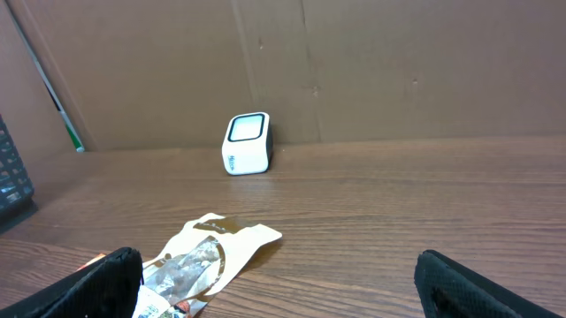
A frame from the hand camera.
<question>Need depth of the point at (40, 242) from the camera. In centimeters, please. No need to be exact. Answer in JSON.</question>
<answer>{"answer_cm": 48}</answer>
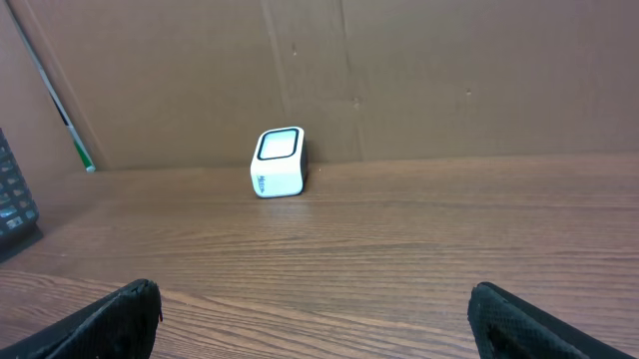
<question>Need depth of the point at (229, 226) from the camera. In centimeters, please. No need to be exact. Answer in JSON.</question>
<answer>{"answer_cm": 51}</answer>
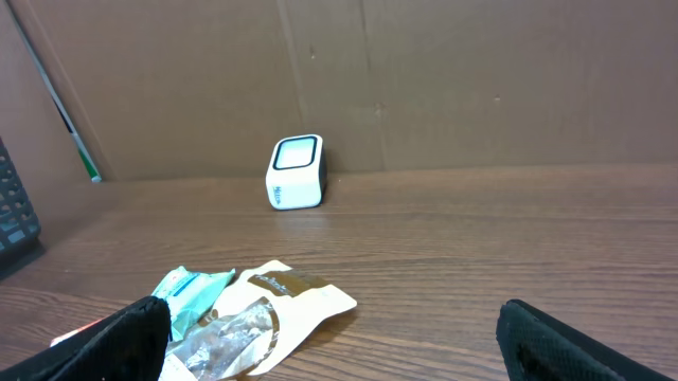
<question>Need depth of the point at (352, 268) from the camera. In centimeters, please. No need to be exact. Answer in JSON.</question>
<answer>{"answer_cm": 41}</answer>
